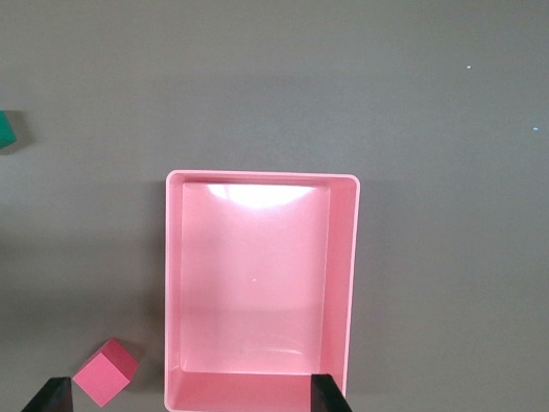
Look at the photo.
Should you shift left or right to be lined up with the pink plastic rectangular bin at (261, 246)? Answer in JSON.
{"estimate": "right"}

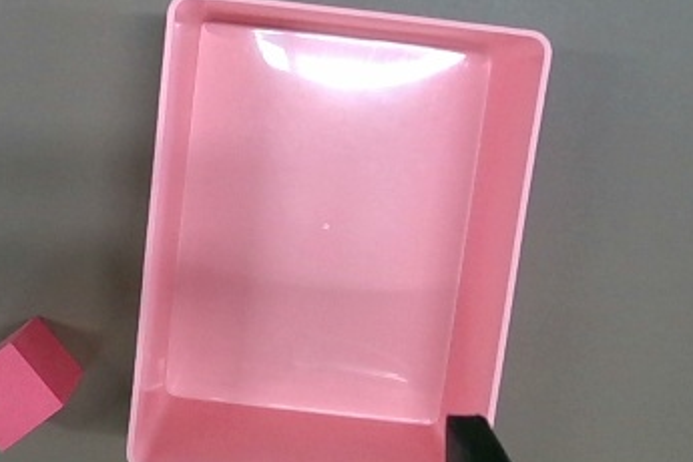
Should you shift left or right to be lined up with the pink plastic rectangular bin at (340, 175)? Answer in JSON.
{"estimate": "right"}

